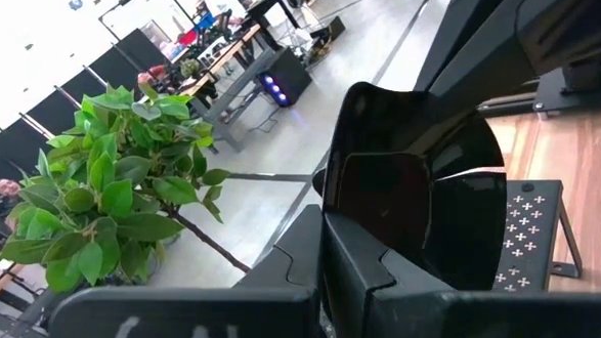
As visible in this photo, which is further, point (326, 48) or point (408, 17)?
point (326, 48)

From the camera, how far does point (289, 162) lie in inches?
111.45

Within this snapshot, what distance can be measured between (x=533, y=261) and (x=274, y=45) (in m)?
4.11

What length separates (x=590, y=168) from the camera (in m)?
0.43

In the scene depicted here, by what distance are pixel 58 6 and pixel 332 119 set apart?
144.10 inches

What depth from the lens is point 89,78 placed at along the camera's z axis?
4.21m

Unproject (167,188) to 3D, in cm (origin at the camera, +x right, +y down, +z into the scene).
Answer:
(-13.0, 1.9, 32.1)

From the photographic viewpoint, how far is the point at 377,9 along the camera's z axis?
175.32 inches

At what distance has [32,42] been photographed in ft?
12.46

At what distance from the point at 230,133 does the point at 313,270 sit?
4.14m

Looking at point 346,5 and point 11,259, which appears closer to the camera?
point 11,259

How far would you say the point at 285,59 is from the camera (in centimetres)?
367.4

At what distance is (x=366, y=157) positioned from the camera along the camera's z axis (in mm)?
119

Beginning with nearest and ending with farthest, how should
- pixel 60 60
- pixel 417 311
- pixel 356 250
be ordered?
1. pixel 417 311
2. pixel 356 250
3. pixel 60 60

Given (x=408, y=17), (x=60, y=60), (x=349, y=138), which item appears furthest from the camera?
(x=60, y=60)

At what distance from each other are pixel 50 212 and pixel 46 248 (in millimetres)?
30

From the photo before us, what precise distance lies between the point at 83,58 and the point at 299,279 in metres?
5.10

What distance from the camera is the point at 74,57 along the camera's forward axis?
4060mm

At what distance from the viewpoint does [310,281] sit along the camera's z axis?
0.06 metres

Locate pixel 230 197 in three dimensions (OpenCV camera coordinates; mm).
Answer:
(-635, 255, 3017)

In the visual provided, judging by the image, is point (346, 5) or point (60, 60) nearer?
point (60, 60)

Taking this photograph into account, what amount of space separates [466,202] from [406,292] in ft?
0.32

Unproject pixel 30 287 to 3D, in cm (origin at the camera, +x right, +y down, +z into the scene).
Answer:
(-234.9, 102.8, 282.7)
